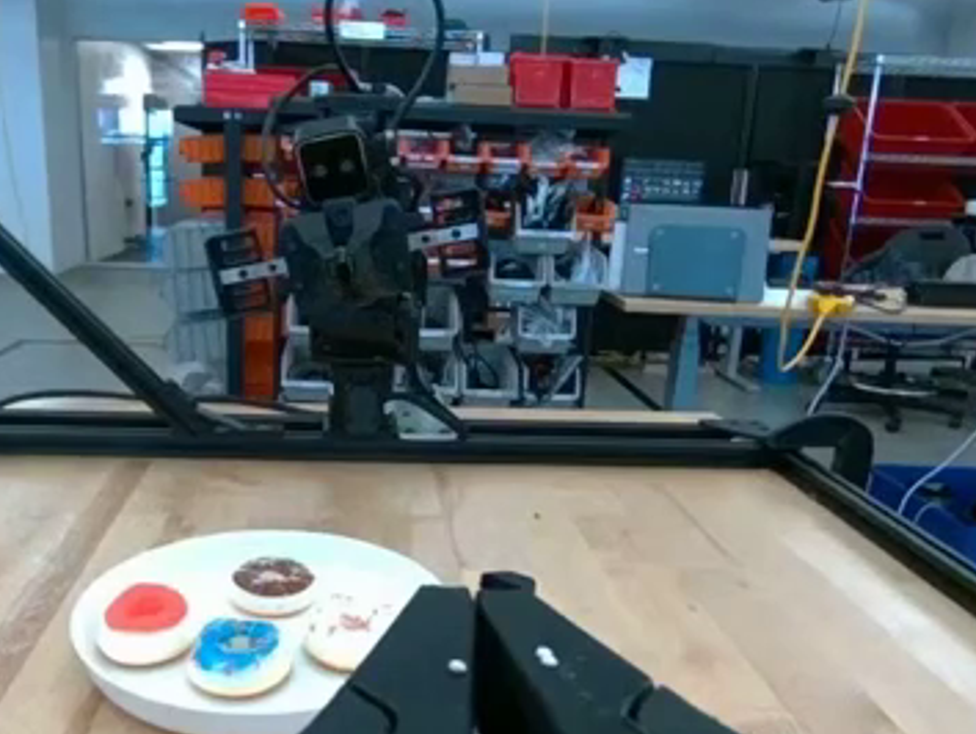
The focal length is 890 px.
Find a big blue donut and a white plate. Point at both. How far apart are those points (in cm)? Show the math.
Big blue donut: at (241, 641), depth ≈ 43.5 cm
White plate: at (191, 564), depth ≈ 51.7 cm
Difference in the image plane ≈ 5.0 cm
Depth difference = 51.7 - 43.5 = 8.2 cm
Distance = √(difference in the image plane² + depth difference²) = √(5.0² + 8.2²) = 9.6 cm
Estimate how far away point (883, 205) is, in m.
3.531
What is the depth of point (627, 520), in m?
0.651
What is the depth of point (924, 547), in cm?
59.0
